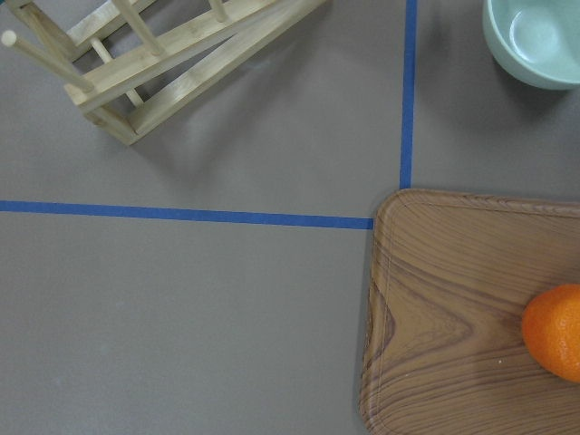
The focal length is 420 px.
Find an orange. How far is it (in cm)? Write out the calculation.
Position in the image: (550, 321)
Endpoints: (551, 289), (551, 372)
Apparent size = 372 − 289 = 83 px
Real size ≈ 6.1 cm
Depth = focal length × real size ÷ apparent size = 420 × 6.1 ÷ 83 = 30.9 cm
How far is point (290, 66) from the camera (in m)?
0.392
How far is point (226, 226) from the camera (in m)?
0.381
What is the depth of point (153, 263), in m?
0.382
